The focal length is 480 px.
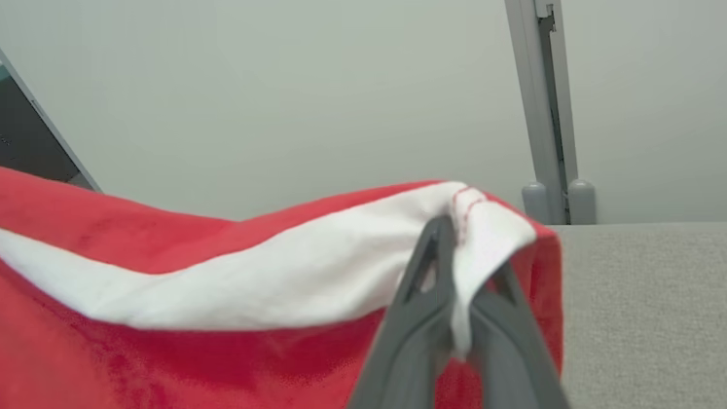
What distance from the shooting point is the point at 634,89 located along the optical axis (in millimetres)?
560

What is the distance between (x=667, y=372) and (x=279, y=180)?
0.77 metres

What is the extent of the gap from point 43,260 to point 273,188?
2.606 feet

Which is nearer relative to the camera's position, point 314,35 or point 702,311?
point 702,311

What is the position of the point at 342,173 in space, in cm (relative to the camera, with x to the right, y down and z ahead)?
(-3.5, -5.5, 86.0)

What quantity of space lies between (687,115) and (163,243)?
2.039 ft

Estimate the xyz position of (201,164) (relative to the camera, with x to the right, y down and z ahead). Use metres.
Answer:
(-0.306, -0.079, 1.004)

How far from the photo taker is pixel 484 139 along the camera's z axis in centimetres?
69.7

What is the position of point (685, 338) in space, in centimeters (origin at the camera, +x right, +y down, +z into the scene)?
(20.8, 8.8, 27.6)

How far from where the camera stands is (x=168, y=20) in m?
0.83

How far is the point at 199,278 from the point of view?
14.1 centimetres

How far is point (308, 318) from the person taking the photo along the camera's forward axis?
0.12 m

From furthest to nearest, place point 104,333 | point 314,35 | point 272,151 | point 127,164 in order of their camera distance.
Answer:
point 127,164 → point 272,151 → point 314,35 → point 104,333

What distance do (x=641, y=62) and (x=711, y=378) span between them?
428mm

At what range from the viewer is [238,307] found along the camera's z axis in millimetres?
133

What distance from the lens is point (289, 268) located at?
0.415 ft

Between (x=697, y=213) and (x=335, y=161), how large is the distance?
586mm

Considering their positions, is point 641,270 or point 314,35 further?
point 314,35

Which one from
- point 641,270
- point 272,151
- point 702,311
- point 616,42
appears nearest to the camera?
point 702,311

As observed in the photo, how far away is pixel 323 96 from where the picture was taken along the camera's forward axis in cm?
78.3

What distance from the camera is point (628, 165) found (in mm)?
622

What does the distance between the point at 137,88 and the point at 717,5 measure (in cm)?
93.4

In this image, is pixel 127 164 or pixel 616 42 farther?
pixel 127 164
